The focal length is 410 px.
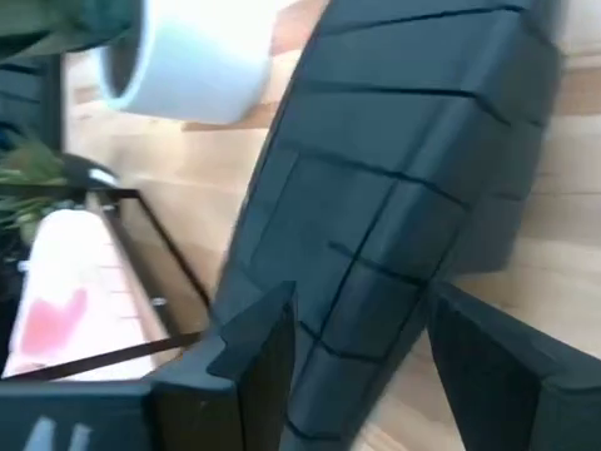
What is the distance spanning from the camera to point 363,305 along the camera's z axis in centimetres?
11.1

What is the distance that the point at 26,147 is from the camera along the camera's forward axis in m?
0.410

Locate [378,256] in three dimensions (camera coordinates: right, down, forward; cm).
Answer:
(2.1, 0.8, 10.8)

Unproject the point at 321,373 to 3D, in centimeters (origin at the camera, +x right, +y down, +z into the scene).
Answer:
(0.6, 4.3, 11.6)

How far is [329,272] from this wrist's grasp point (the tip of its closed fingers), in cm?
1.6

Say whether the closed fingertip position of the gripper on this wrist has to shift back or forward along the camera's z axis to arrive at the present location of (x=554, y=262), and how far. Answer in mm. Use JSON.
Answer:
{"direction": "forward", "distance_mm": 34}

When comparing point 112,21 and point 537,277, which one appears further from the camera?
point 112,21

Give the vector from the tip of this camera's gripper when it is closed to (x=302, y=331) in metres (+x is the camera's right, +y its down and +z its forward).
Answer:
(-0.017, 0.013, 0.015)

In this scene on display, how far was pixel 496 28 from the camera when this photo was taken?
95mm

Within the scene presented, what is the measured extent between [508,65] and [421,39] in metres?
0.026

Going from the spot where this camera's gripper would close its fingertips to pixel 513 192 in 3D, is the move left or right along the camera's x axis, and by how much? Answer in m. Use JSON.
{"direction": "right", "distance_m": 0.049}

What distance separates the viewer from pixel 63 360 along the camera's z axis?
33.5 centimetres

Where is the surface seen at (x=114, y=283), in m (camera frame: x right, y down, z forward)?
(-0.143, 0.045, 0.322)

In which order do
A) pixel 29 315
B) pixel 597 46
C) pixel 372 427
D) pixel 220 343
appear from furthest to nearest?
1. pixel 29 315
2. pixel 372 427
3. pixel 597 46
4. pixel 220 343

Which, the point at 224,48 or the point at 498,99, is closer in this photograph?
the point at 498,99

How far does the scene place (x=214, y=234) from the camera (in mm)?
316

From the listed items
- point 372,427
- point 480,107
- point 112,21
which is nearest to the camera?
point 480,107

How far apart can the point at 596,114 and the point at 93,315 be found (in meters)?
0.333

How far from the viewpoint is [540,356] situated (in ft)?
0.203

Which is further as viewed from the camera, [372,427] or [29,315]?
[29,315]

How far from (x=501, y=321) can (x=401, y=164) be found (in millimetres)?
49

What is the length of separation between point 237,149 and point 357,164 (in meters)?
0.183

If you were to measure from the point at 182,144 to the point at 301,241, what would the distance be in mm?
254

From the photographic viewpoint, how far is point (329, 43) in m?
0.140

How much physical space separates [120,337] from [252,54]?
215 millimetres

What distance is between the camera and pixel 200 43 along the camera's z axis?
228 millimetres

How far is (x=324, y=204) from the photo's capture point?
127mm
